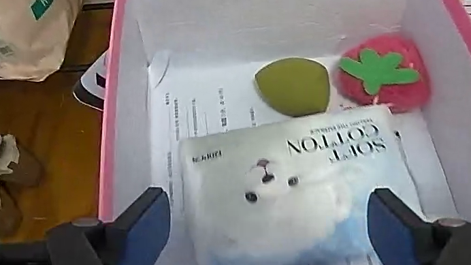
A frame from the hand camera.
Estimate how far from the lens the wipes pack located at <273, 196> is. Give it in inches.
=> 11.3 inches
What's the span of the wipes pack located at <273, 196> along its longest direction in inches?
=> 5.3 inches
